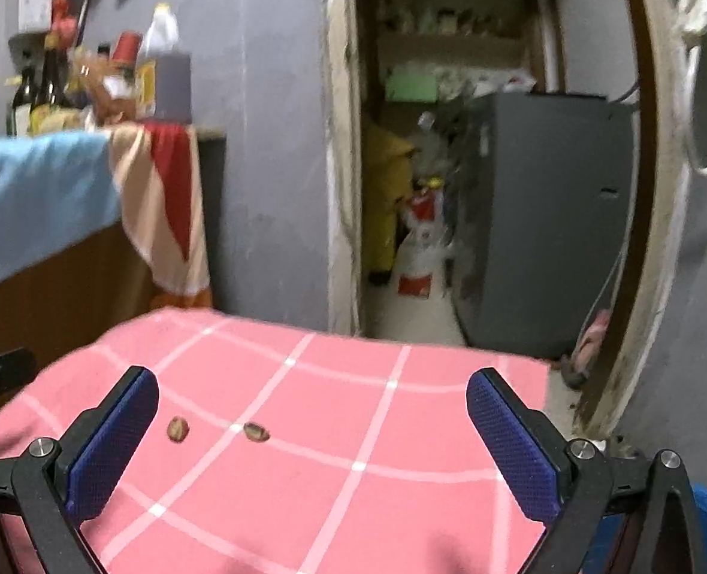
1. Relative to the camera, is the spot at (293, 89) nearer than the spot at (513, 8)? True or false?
true
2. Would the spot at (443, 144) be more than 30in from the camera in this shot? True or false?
true
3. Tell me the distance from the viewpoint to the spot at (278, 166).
26.2in from the camera.
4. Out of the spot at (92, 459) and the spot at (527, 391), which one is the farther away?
The spot at (527, 391) is the more distant one.
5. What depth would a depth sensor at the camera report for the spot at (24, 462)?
Depth: 2.0in.
